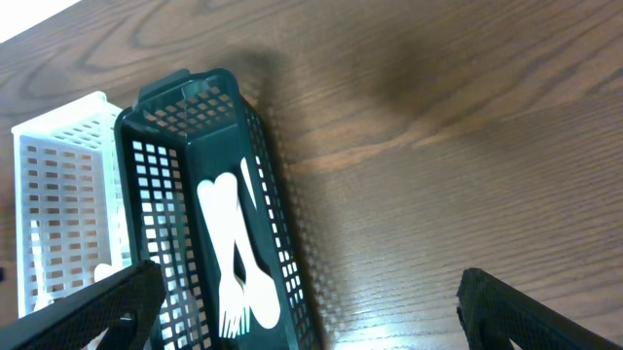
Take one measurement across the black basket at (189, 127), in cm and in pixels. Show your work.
Physical size ≈ 13.6 cm
Edges: (130, 235), (284, 201)
Size in pixels = √((284 - 130)² + (235 - 201)²) = 158 px
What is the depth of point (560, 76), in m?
0.26
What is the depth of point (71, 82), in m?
0.43
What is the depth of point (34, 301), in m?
0.29
